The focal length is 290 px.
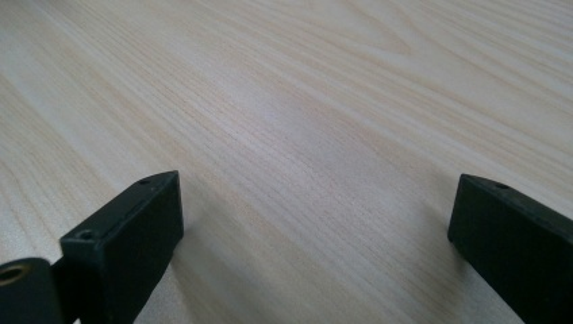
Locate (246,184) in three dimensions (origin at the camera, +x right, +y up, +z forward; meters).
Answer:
(-0.014, -0.008, 0.108)

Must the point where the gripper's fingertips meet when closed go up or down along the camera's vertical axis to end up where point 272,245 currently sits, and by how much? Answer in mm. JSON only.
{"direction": "down", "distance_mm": 21}

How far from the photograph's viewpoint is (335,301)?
0.090 meters

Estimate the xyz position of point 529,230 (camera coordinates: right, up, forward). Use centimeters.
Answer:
(5.1, -1.4, 6.1)

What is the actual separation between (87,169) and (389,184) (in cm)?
11.4

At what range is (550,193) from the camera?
0.348ft

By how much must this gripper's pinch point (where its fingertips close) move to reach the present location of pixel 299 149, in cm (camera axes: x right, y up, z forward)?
(-0.4, 1.1, 0.2)

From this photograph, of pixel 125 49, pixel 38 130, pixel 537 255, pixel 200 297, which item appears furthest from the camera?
pixel 125 49

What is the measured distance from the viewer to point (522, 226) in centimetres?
6.3

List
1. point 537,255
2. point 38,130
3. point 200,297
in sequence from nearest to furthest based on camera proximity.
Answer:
point 537,255 < point 200,297 < point 38,130

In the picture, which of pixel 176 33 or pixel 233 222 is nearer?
pixel 233 222

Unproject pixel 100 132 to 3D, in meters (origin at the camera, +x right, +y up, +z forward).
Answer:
(-0.075, 0.012, 0.118)

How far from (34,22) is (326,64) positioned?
0.497 ft

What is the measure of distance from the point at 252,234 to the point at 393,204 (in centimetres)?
5.1

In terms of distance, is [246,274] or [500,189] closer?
[500,189]

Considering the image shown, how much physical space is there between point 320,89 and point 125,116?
8.4 centimetres

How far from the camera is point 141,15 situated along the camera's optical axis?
0.152 meters

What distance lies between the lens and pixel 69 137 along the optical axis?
11.8 centimetres

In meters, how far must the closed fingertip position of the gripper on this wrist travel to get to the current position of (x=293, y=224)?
0.020

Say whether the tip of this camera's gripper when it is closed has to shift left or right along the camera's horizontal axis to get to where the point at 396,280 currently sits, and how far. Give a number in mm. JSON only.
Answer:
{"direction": "right", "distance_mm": 26}

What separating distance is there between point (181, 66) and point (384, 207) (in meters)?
0.107

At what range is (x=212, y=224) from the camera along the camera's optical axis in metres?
0.101

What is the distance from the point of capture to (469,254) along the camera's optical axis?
0.260 feet

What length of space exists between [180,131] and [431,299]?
0.107 meters

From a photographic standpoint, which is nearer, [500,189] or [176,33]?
[500,189]

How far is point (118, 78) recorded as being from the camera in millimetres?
132

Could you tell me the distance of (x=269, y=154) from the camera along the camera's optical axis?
11.4cm
